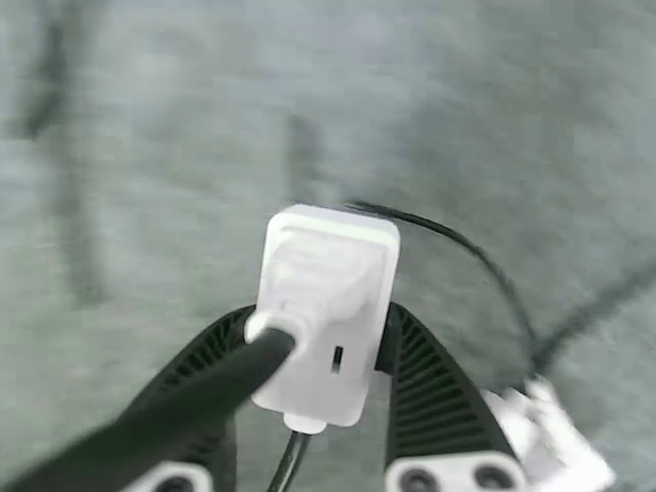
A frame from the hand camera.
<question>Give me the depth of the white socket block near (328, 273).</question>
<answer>about 11.0 centimetres</answer>
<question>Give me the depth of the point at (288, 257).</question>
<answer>about 11.1 centimetres</answer>
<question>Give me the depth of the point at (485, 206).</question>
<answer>about 20.4 centimetres</answer>
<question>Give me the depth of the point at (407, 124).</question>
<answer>about 19.2 centimetres</answer>
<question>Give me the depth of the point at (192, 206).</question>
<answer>about 19.0 centimetres</answer>
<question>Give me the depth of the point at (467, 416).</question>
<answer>about 8.8 centimetres</answer>
